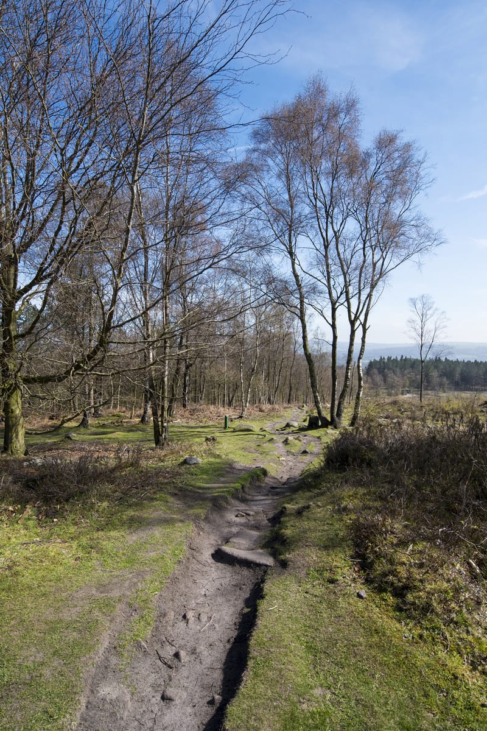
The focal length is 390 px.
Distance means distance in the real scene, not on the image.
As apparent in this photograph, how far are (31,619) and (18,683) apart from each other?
694 millimetres

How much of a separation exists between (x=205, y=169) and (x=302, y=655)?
4.78 meters

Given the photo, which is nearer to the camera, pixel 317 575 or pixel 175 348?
pixel 317 575

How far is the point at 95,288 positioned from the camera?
4.66 meters

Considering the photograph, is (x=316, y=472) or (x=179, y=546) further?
(x=316, y=472)

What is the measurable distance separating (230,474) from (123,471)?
2326 mm

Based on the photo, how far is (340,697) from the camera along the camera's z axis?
271cm

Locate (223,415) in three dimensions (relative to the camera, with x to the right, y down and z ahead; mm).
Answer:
(-1218, 3093, 23922)

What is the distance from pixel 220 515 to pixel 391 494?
277cm

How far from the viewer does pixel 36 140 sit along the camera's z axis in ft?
14.1

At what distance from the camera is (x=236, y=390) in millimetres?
40219

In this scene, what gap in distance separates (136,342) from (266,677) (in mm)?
3265

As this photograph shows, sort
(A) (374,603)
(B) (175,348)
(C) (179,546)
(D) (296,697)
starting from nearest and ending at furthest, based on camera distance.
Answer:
(D) (296,697) < (A) (374,603) < (C) (179,546) < (B) (175,348)

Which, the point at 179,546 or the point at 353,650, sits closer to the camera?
the point at 353,650

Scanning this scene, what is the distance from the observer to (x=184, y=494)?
6.94 m

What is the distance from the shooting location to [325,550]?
4781mm

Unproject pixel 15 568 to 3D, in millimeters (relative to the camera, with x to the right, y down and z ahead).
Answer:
(-2414, 2143, 4113)

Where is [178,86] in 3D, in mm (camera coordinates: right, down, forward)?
(-599, -2557, 3559)

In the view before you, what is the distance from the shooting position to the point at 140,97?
381cm

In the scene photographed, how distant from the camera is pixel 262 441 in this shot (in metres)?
13.8

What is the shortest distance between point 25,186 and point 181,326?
2585 millimetres

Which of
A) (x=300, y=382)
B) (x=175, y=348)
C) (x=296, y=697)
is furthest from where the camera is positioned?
(x=300, y=382)

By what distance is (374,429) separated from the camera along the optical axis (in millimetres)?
10508
